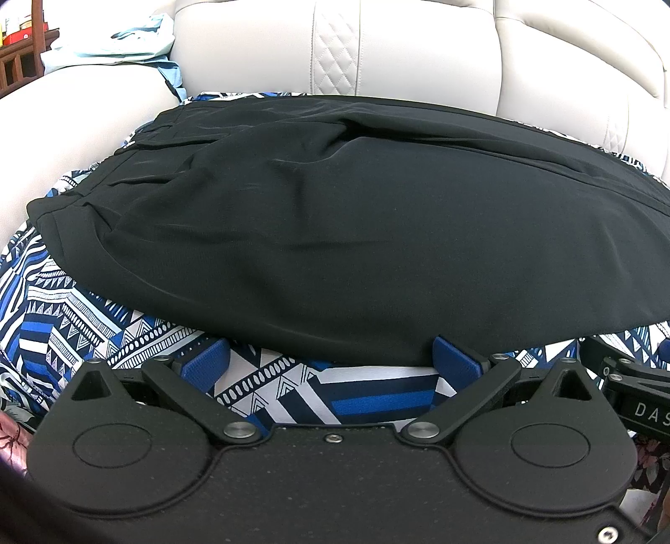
**what's the real distance the spot at pixel <345, 64> to the spot at pixel <131, 33>
(Unit: cm)**
52.3

**what's the real distance the spot at pixel <202, 64> to the spot at pixel <515, 60>
(Unit: cm)**
64.2

**what's the real distance the spot at pixel <75, 178> to the spot at pixel <260, 62>
(Unit: cm)**
39.6

**What's the depth to the spot at pixel <515, 60>? (Unit: cm)**
45.7

**Report the depth value at the spot at pixel <345, 64>. (Unit: cm)**
48.3

**The spot at pixel <194, 452> or the spot at pixel <202, 64>, farther from camera?**
spot at pixel <202, 64>

**what depth is the spot at pixel <75, 178> at
(Unit: cm)**
26.9

**Find the distance between the spot at pixel <131, 33> and the camera. (Unit: cm)**
45.5

